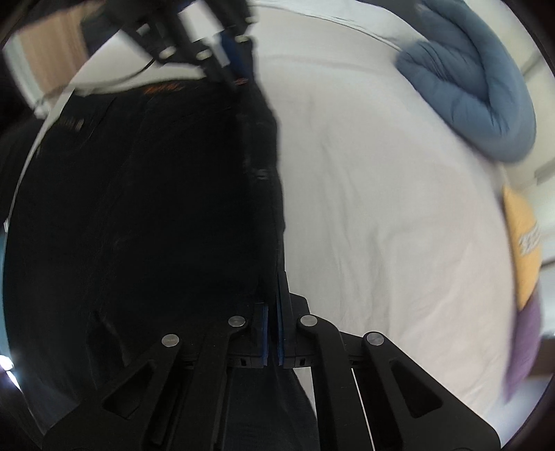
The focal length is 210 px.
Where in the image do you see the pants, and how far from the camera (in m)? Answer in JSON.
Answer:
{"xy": [146, 215], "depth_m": 0.201}

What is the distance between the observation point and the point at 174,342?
67 mm

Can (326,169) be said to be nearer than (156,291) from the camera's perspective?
No

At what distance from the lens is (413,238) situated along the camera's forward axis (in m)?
0.262

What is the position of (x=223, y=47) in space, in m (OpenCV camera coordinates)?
(-0.041, -0.149, 0.126)

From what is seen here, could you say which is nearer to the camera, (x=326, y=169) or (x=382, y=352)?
(x=382, y=352)

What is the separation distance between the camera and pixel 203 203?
215 mm

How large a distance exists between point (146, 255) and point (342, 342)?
0.647ft

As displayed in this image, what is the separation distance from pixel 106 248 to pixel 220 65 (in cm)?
21.5

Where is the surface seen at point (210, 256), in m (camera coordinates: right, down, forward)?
(-0.061, 0.026, 0.202)

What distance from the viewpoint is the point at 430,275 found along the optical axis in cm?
25.1

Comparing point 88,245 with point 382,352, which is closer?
point 382,352

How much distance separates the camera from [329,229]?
0.778 ft

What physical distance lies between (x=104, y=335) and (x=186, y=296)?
0.115 meters

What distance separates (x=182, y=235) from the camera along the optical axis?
0.203m

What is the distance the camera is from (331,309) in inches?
8.26

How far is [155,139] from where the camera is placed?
22.5 cm

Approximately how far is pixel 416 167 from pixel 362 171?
0.453 ft
